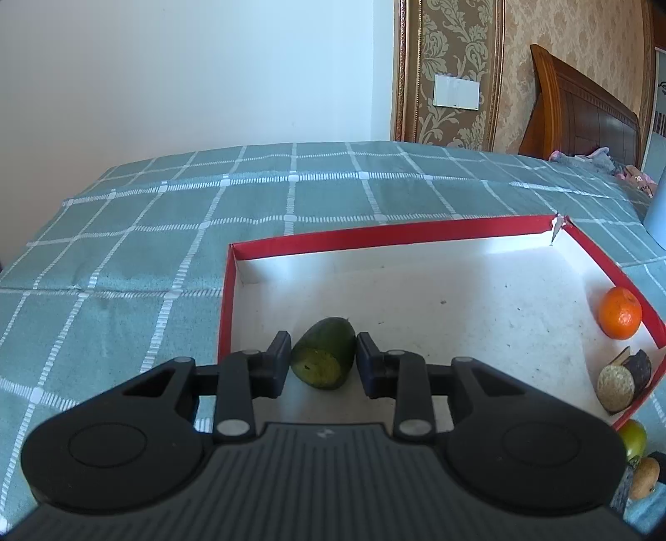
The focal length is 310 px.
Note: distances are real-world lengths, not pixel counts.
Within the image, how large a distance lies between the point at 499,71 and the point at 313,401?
1.033 m

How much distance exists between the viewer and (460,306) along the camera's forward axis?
0.665 feet

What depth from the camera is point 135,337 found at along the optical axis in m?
0.181

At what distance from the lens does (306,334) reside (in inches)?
5.78

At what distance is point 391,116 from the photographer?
70.2cm

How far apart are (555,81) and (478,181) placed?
883mm

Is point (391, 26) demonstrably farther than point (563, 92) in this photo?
No

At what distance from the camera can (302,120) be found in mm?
724

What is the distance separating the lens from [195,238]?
27.7cm

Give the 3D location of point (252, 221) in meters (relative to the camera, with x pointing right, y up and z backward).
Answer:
(-0.072, 0.042, -0.302)

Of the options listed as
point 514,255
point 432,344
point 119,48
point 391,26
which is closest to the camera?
point 432,344

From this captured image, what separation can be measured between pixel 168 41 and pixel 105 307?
2.079 feet

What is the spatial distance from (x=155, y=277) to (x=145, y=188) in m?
0.225

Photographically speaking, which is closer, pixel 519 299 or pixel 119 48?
pixel 519 299

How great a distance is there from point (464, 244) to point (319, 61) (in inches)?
25.24

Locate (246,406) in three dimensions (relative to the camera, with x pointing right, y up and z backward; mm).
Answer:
(-19, -35, -69)

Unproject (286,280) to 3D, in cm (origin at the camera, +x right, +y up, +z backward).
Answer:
(-2.8, -1.2, -22.3)

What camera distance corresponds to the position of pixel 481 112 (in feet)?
2.551

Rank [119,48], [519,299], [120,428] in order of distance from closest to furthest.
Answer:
[120,428] < [519,299] < [119,48]

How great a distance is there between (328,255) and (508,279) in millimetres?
151

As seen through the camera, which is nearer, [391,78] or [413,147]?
[413,147]

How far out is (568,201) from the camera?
37.8 cm

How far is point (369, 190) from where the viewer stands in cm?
36.4
